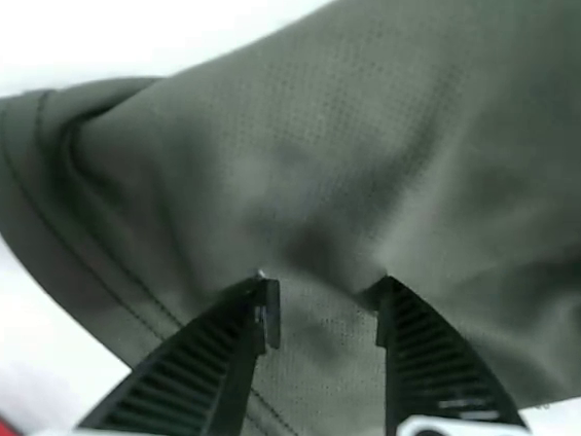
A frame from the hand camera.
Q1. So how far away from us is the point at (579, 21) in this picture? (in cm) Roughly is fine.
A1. 9

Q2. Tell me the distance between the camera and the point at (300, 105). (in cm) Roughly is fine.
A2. 9

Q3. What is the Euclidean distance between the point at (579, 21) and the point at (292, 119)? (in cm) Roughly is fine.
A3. 6

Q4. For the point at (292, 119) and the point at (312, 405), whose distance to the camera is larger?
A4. point at (312, 405)

